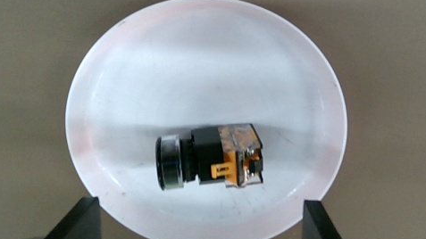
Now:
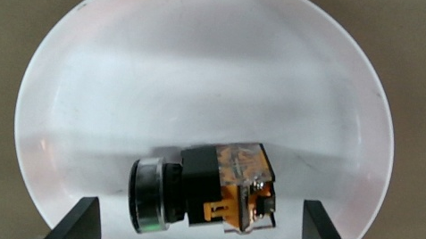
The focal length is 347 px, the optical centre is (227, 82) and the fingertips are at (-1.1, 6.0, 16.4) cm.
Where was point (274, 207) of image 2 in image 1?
[262, 167]
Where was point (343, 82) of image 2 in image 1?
[310, 77]
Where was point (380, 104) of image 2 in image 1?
[337, 93]
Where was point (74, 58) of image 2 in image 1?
[109, 61]
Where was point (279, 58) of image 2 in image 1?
[263, 59]
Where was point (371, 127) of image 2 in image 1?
[331, 109]
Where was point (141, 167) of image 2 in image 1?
[164, 141]
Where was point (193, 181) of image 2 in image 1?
[203, 148]
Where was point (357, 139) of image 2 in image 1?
[321, 119]
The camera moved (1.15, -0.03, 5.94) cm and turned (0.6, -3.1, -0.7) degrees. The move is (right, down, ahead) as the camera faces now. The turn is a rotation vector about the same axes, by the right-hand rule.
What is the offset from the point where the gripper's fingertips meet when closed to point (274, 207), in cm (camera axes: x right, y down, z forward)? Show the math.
Same point in image 1: (262, 167)
Lens distortion: small
Corrected for the turn = (262, 167) rotated by (-0.6, 3.1, 0.7) degrees = (280, 172)
Parallax in y = 172 − 207 = -35 px
Pixels from centre = 172 − 82 = 90 px
Depth = (focal length × move down − pixels from centre × move ahead) ÷ parallax = (347 × (-0.03) − 90 × 5.94) ÷ (-35) = (-10.41 − 534.6) ÷ (-35) = -545.01 ÷ (-35) = 15.6 cm
Right of the camera = (x − centre x) × depth ÷ focal length = (274 − 227) × 15.6 ÷ 347 = 2.1 cm
Down from the camera = (y − centre y) × depth ÷ focal length = (207 − 82) × 15.6 ÷ 347 = 5.6 cm
Offset = (right, down, depth) − fingertips = (2.1, 5.6, 15.6) − (-1.1, 6.0, 16.4) = (3.2, -0.4, -0.8) cm
Would closing now pinch that exact spot? maybe
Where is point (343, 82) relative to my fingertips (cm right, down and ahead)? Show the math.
Same point in image 1: (310, 77)
Lens distortion: small
Corrected for the turn = (310, 77) rotated by (-0.6, 3.1, 0.7) degrees = (330, 82)
Parallax in x = 330 − 343 = -13 px
Pixels from centre = 330 − 227 = 103 px
Depth = (focal length × move right − pixels from centre × move ahead) ÷ parallax = (347 × 1.15 − 103 × 5.94) ÷ (-13) = (399.05 − 611.82) ÷ (-13) = -212.77 ÷ (-13) = 16.4 cm
Right of the camera = (x − centre x) × depth ÷ focal length = (343 − 227) × 16.4 ÷ 347 = 5.5 cm
Down from the camera = (y − centre y) × depth ÷ focal length = (82 − 82) × 16.4 ÷ 347 = 0.0 cm
Offset = (right, down, depth) − fingertips = (5.5, 0.0, 16.4) − (-1.1, 6.0, 16.4) = (6.6, -6.0, 0.0) cm
Would closing now pinch that exact spot? no
